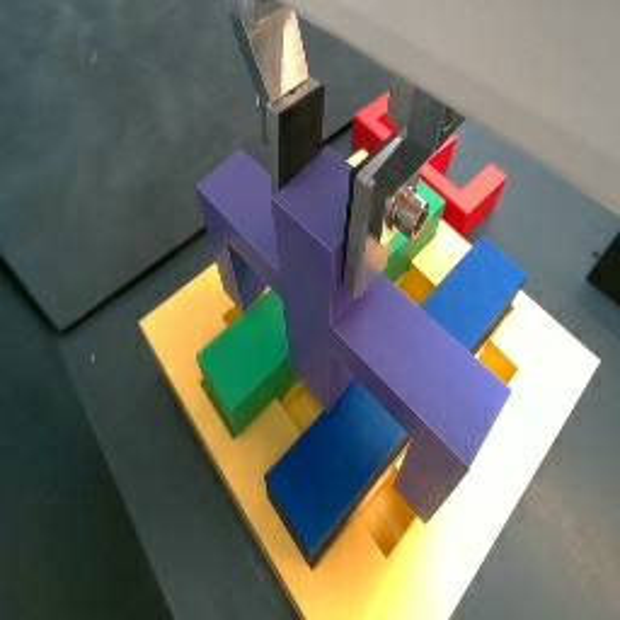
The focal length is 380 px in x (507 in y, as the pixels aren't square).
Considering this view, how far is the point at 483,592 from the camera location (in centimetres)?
24.3

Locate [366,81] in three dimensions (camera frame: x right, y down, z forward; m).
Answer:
(0.078, -0.211, 0.459)

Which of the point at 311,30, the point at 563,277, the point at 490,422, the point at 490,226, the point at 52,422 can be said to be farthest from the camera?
the point at 311,30

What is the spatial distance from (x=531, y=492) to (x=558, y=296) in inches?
5.98

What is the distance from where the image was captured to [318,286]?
144 millimetres

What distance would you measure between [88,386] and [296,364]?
200 mm

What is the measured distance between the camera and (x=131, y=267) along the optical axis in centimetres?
34.4

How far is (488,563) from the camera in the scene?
0.820ft

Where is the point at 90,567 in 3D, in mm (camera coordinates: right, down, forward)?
(-115, 104, 204)

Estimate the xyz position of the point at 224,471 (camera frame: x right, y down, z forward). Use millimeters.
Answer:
(-46, 70, 224)

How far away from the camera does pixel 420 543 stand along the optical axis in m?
0.206

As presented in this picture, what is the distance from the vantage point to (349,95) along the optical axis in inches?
17.63

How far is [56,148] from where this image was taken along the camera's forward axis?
1.018 feet

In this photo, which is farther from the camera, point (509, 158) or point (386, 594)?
point (509, 158)

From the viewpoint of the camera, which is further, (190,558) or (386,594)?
(190,558)

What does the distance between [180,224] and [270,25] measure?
26.9cm

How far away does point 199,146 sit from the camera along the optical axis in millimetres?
366

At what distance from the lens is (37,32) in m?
0.299

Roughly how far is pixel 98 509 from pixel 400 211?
9.18 inches

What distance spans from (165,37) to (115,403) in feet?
0.816

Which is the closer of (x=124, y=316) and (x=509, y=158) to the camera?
(x=124, y=316)

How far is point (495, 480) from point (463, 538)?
0.034 meters

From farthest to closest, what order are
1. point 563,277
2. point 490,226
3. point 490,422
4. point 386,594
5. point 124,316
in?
point 490,226, point 563,277, point 124,316, point 386,594, point 490,422
